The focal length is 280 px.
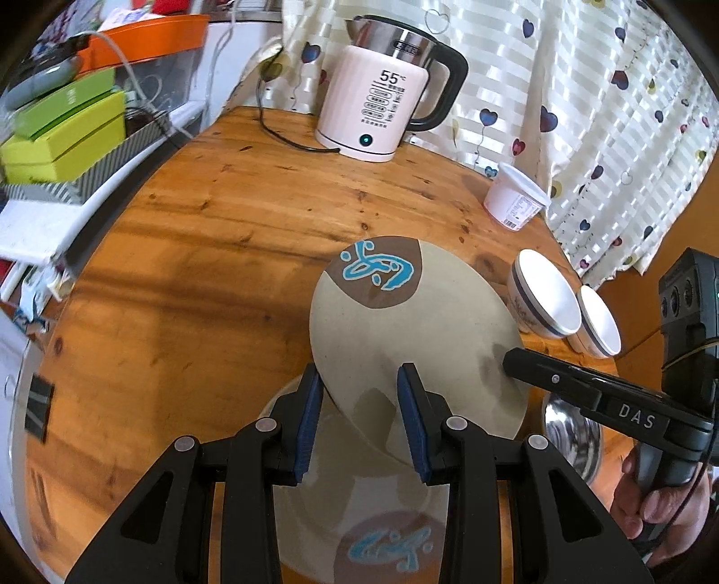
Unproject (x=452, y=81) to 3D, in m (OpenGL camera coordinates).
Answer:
(0.160, 0.369, -0.335)

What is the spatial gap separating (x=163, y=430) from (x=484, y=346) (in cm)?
21.5

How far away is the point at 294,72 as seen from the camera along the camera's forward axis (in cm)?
39.9

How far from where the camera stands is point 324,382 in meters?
0.113

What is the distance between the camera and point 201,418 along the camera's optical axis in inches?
5.73

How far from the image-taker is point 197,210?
0.240 m

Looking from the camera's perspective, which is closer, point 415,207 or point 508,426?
point 508,426

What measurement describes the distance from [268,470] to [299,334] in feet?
0.469

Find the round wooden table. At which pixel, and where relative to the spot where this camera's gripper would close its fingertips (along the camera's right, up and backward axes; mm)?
(202,251), offset (-138, 79, -85)

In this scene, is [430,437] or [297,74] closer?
[430,437]

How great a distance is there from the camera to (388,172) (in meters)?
0.403

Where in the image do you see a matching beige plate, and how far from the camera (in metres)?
(359,529), 0.122 metres

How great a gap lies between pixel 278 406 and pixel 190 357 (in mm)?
116

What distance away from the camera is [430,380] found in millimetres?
140

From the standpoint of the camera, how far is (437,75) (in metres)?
0.351

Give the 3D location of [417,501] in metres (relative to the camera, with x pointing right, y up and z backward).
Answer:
(0.037, -0.124, -0.136)

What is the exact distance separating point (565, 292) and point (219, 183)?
1.448ft

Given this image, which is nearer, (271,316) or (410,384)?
(410,384)

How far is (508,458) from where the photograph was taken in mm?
61
